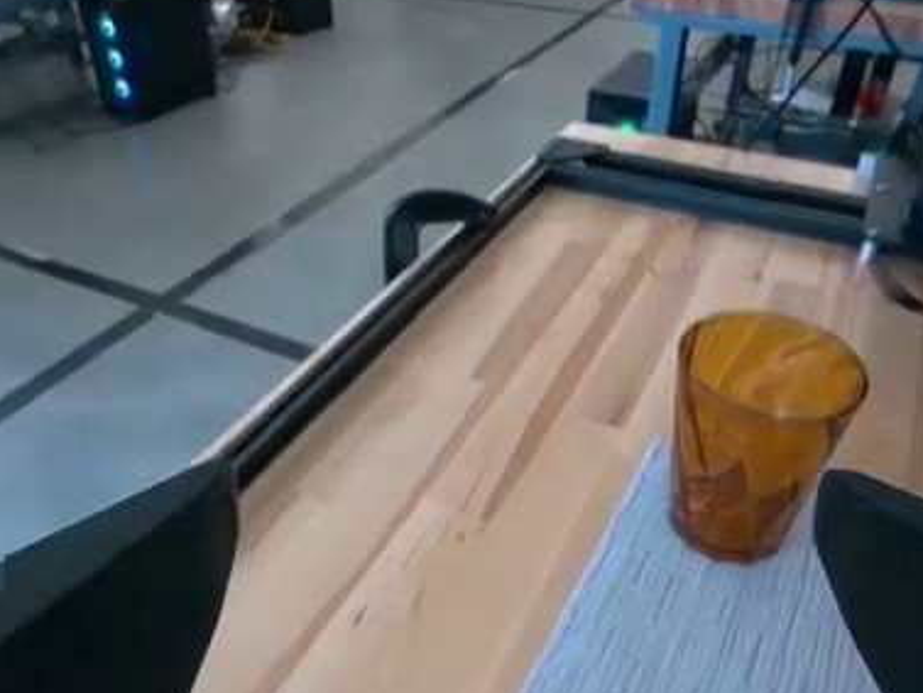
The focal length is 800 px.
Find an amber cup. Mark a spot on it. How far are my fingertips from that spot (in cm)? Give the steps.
Where the fingertips would meet: pixel (544, 510), depth ≈ 11.0 cm
Amber cup: pixel (772, 375), depth ≈ 44.2 cm
Ahead = object depth - fingertip depth = 44.2 - 11.0 = 33.2 cm
Right of the fingertips ≈ 15.8 cm
Down from the fingertips ≈ -1.7 cm
Distance = √(ahead² + right² + down²) = √(33.2² + 15.8² + (-1.7)²) = 36.8 cm
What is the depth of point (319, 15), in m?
4.578
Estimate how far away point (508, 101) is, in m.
3.702
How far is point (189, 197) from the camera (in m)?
2.870
